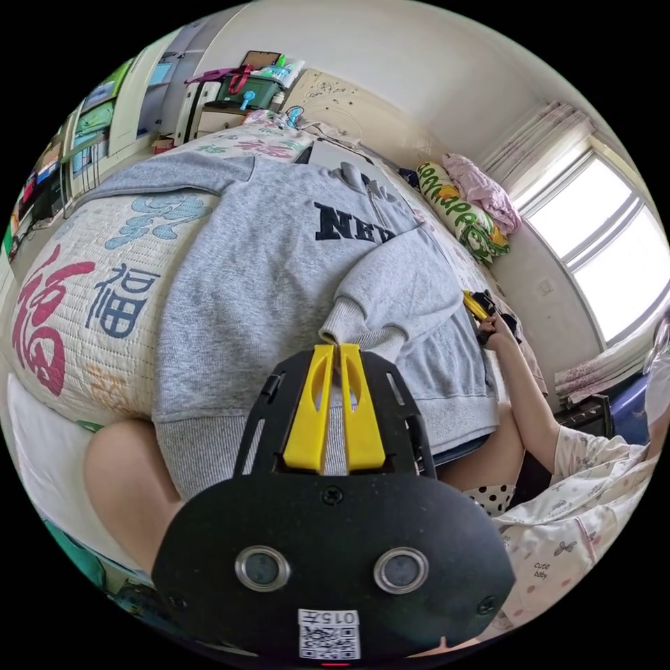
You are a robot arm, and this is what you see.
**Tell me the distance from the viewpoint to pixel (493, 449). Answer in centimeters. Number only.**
28.0

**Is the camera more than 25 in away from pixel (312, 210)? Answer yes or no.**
no

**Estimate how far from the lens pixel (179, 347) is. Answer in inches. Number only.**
5.1

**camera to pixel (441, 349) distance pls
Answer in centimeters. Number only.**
30.2

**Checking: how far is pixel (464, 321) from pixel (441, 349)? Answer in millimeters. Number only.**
177

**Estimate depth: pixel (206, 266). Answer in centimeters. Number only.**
17.3

